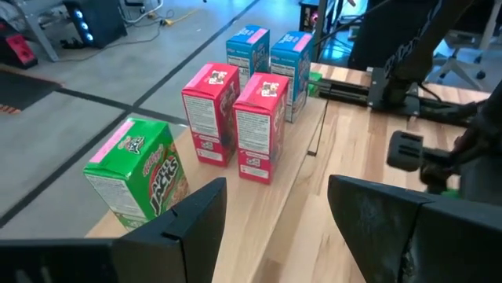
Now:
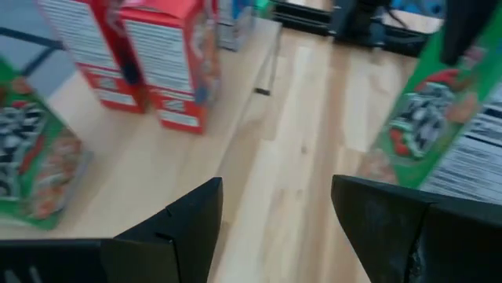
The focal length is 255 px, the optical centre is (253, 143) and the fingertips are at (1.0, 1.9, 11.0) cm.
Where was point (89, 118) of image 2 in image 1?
[189, 168]
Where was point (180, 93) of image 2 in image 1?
[259, 154]
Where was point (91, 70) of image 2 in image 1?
[200, 136]
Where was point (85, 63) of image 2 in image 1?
[198, 132]
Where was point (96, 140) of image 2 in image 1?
[194, 184]
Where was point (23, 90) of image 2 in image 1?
[173, 149]
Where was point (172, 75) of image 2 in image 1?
[257, 142]
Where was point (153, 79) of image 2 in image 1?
[243, 144]
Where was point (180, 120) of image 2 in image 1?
[254, 173]
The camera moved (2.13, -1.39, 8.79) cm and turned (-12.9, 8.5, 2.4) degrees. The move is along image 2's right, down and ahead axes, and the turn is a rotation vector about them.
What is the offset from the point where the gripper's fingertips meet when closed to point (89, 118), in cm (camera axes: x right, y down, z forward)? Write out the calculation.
Match in image 1: (189, 168)
Lens distortion: small
With the camera's turn undone = (189, 168) rotated by (12.9, -8.5, -2.4) degrees = (147, 114)
Shift in x = 147 - 89 = 58 px
Pixels from centre = 147 - 253 = -106 px
Depth = (focal length * move right - pixels from centre * move ahead) / shift = (255 * 2.13 - (-106) * 8.79) / 58 = (543.15 - (-931.74)) / 58 = 1474.89 / 58 = 25.4 cm
Right of the camera ~ -16.5 cm
Down from the camera ~ -2.6 cm
From the fingertips = (right, down, depth) - fingertips = (-16.5, -2.6, 25.4) - (1.0, 1.9, 11.0) = (-17.5, -4.5, 14.4) cm
If I closed now, would that point be between the fingertips? no
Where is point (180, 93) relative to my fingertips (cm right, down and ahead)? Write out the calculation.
Match in image 1: (259, 154)
Lens distortion: small
With the camera's turn undone = (259, 154) rotated by (12.9, -8.5, -2.4) degrees = (220, 96)
Shift in x = 220 - 180 = 40 px
Pixels from centre = 220 - 253 = -33 px
Depth = (focal length * move right - pixels from centre * move ahead) / shift = (255 * 2.13 - (-33) * 8.79) / 40 = (543.15 - (-290.07)) / 40 = 833.22 / 40 = 20.8 cm
Right of the camera = (x - centre x) * depth / focal length = (180 - 253) * 20.8 / 255 = -6.0 cm
Down from the camera = (y - centre y) * depth / focal length = (93 - 143) * 20.8 / 255 = -4.1 cm
From the fingertips = (right, down, depth) - fingertips = (-6.0, -4.1, 20.8) - (1.0, 1.9, 11.0) = (-7.0, -6.0, 9.8) cm
If I closed now, would that point be between the fingertips? no
